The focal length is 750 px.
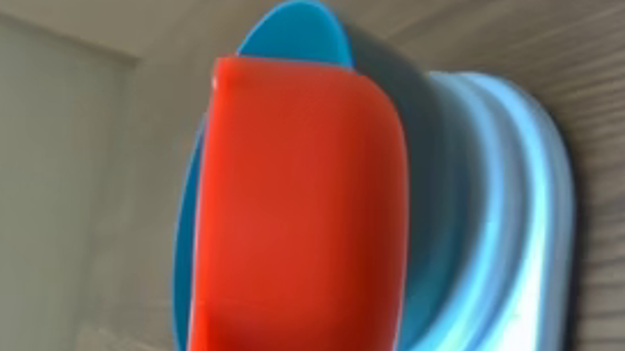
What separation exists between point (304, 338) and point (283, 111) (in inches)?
1.22

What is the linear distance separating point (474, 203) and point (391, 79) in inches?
2.14

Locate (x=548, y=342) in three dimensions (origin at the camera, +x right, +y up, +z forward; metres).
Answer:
(0.081, -0.060, 0.270)

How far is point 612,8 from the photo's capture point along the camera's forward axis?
0.313m

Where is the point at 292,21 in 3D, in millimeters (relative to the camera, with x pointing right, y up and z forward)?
(-10, 63, 321)

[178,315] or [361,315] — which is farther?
[178,315]

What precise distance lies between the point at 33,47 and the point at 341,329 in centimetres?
104.1

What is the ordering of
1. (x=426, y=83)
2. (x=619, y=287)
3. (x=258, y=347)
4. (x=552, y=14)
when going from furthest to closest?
(x=552, y=14) → (x=426, y=83) → (x=619, y=287) → (x=258, y=347)

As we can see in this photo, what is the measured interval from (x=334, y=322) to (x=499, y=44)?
291 mm

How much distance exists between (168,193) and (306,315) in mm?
683

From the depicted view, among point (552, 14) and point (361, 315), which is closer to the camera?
point (361, 315)

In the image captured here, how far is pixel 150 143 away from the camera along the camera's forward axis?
2.884 ft

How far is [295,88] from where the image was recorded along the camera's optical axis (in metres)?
0.108

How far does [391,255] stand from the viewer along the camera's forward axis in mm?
101

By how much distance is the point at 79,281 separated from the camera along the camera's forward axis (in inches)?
41.39

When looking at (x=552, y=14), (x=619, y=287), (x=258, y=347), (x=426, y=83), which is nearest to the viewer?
(x=258, y=347)

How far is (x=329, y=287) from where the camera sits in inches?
3.79

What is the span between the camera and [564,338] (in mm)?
284

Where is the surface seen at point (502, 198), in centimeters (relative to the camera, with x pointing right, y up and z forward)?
(6.6, -0.9, 27.9)

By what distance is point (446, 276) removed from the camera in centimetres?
27.6

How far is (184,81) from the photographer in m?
0.809
